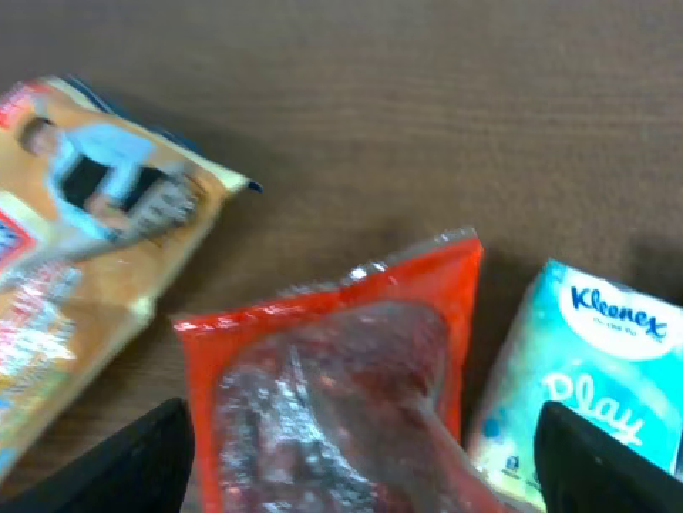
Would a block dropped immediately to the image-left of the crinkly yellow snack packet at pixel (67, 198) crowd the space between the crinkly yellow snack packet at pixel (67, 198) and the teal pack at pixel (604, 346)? No.
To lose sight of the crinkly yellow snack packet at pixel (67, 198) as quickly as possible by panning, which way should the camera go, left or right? Right.
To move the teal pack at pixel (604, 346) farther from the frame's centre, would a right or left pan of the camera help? Left.
